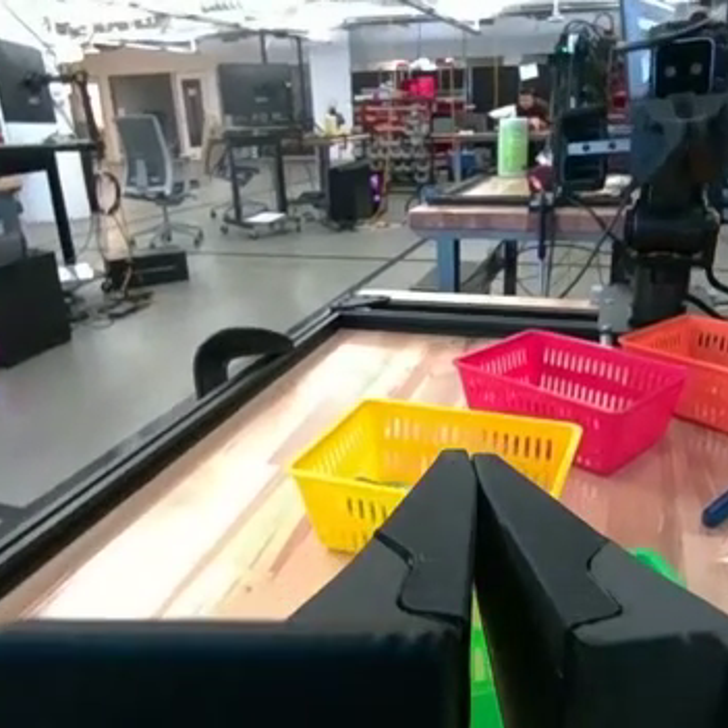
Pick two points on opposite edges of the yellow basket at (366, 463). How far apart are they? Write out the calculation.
True span ≈ 16.3 cm
Opposite edges: (301, 491), (560, 422)
Apparent span = √((560 − 301)² + (491 − 422)²) = 268 px
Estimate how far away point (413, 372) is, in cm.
66.6
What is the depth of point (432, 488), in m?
0.09
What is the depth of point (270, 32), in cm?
418.7
